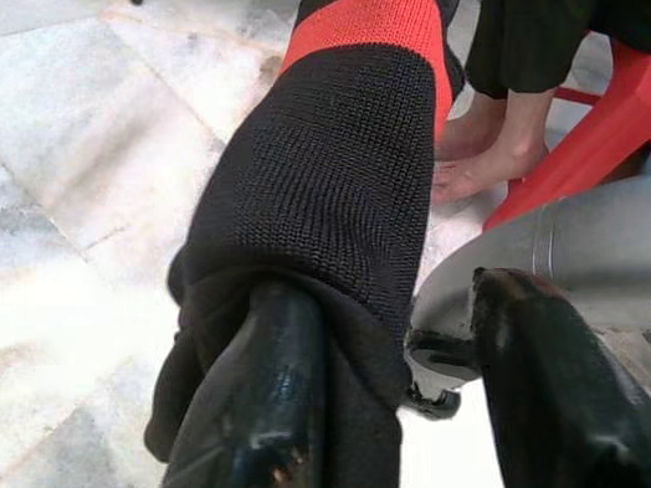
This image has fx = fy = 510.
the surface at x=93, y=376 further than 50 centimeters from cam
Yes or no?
yes
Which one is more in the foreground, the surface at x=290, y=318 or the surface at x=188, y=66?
the surface at x=290, y=318
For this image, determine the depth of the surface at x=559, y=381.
6.4 centimeters
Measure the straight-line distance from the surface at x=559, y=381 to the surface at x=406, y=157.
6.2 centimeters
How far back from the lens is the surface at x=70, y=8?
110.0 centimeters
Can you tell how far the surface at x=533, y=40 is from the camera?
68.2 centimeters
